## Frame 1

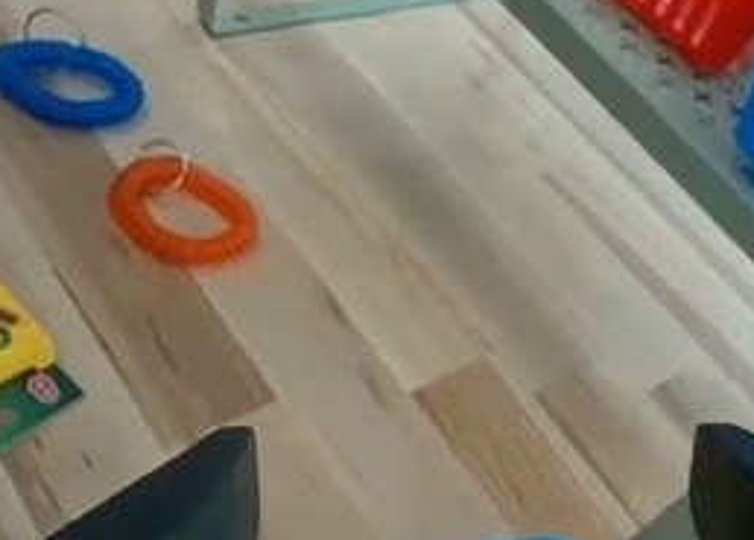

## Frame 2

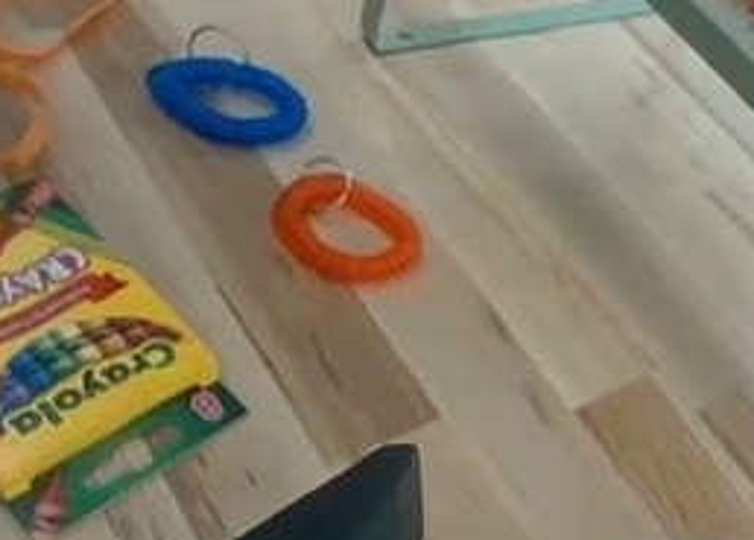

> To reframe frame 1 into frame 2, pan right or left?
Left
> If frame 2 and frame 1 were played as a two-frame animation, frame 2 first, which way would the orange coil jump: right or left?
Left
